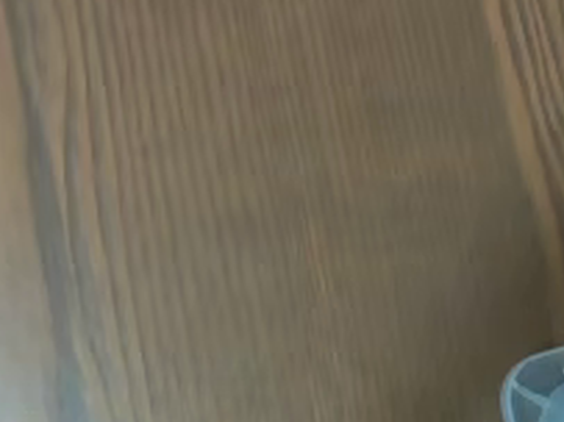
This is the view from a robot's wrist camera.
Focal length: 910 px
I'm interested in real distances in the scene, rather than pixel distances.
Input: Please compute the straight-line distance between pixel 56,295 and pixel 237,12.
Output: 135 mm
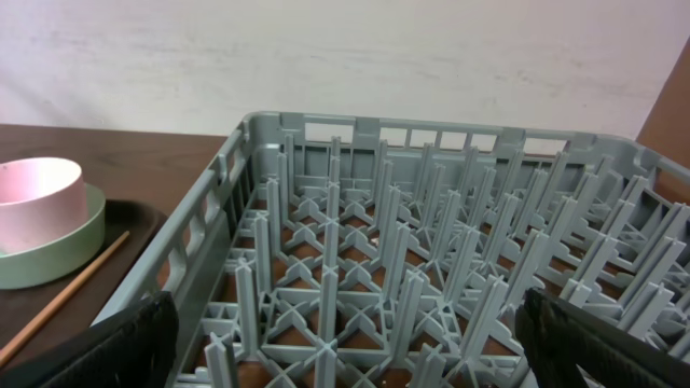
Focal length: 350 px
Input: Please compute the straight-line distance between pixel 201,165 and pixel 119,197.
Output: 120 mm
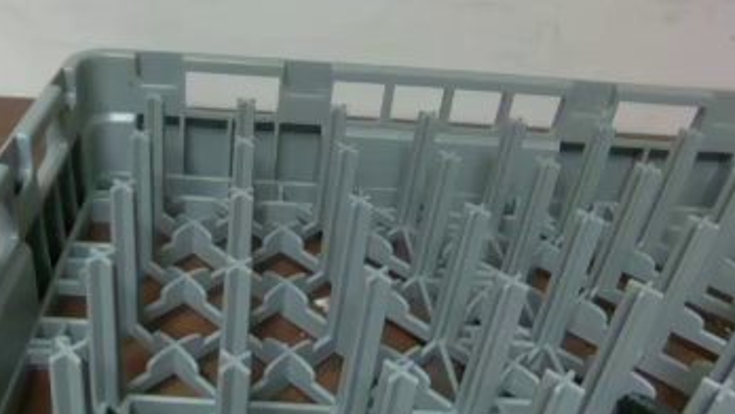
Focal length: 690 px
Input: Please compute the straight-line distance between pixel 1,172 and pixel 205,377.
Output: 129 mm
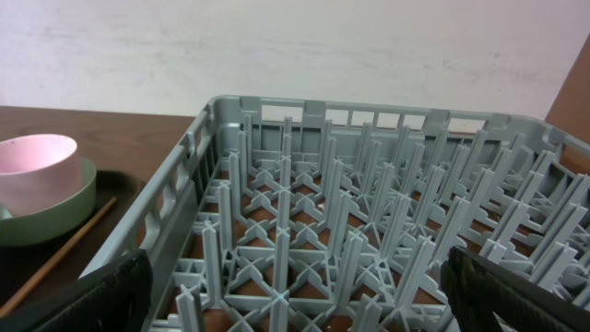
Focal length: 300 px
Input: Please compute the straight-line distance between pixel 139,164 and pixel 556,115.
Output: 764 mm
